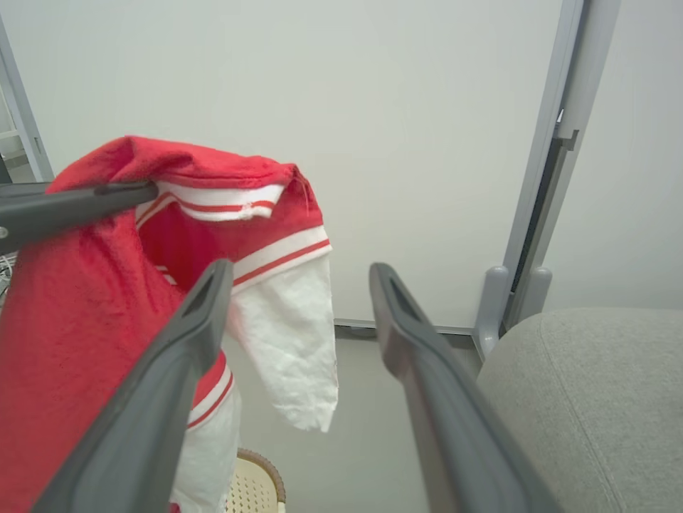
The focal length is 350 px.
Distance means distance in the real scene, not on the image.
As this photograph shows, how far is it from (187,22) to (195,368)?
66.4 centimetres

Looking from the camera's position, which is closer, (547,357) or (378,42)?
(547,357)

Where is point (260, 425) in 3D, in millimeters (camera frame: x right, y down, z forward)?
(-159, 331, 664)

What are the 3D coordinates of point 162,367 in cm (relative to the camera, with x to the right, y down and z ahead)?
(-3.7, 2.3, 6.8)

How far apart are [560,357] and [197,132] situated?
0.660 meters

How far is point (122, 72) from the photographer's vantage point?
1.922ft

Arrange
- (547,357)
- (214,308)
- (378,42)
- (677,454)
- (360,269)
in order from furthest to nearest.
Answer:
(360,269)
(378,42)
(547,357)
(677,454)
(214,308)

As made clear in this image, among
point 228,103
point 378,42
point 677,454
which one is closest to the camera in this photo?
point 677,454

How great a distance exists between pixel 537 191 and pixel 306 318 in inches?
23.75

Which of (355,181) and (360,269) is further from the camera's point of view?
(360,269)

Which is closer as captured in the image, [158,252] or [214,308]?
[214,308]

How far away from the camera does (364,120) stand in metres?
0.607

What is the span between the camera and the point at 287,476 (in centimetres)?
58.4

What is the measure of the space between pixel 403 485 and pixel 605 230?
57.9 centimetres

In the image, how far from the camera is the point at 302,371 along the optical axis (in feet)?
0.678

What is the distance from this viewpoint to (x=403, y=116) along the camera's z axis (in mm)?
601

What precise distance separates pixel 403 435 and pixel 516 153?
1.786 ft

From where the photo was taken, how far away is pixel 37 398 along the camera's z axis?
0.452 ft

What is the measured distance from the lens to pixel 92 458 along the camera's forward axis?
0.166 ft

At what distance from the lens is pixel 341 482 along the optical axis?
0.583 metres

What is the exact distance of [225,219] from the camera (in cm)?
15.3

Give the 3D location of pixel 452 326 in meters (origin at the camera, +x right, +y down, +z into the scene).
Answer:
(0.247, 0.158, 0.813)

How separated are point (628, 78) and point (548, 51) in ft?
0.429
